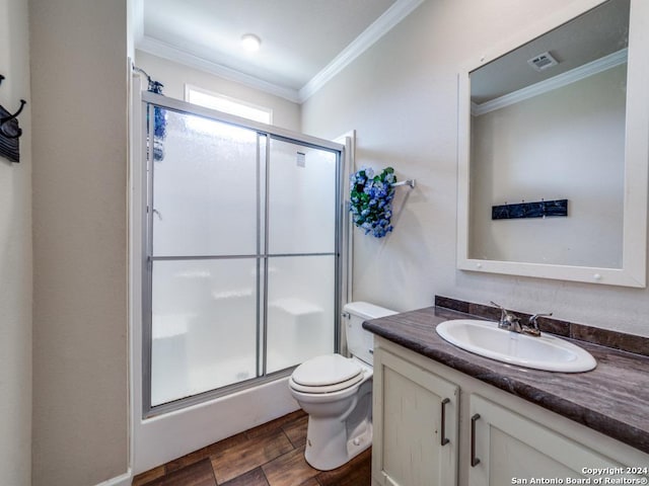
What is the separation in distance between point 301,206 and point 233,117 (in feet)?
2.41

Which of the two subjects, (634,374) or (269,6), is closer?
(634,374)

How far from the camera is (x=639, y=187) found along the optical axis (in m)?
0.90

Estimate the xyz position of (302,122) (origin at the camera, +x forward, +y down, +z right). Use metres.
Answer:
(2.94, -1.33, -0.24)

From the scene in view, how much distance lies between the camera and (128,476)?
128 cm

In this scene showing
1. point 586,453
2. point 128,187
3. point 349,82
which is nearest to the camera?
point 586,453

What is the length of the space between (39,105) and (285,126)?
2.08 metres

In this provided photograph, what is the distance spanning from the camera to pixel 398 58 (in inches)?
71.1

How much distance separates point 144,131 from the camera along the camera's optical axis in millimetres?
1426

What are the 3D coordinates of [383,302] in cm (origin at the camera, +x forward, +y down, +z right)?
(190, 42, 42)

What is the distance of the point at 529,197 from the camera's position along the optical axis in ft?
3.94

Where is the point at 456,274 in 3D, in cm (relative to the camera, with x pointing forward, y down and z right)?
(145, 17, 72)

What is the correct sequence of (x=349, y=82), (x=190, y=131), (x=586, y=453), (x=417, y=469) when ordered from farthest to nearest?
(x=349, y=82)
(x=190, y=131)
(x=417, y=469)
(x=586, y=453)

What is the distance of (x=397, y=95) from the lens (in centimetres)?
181

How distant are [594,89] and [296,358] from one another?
217 centimetres

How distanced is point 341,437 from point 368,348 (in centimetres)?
51

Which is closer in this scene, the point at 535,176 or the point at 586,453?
the point at 586,453

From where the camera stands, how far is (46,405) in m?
1.11

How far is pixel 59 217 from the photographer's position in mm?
1124

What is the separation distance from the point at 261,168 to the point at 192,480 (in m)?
1.80

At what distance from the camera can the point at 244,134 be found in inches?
69.3

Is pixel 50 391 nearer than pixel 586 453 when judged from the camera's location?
No

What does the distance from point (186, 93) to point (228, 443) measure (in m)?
2.71
